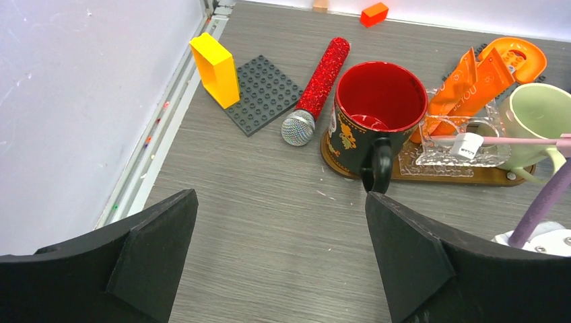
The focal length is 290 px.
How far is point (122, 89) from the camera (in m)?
0.459
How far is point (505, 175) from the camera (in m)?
0.402
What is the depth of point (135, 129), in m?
0.509
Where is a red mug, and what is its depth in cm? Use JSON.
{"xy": [381, 99], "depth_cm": 39.6}
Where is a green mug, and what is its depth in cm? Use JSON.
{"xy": [536, 108], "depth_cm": 38.3}
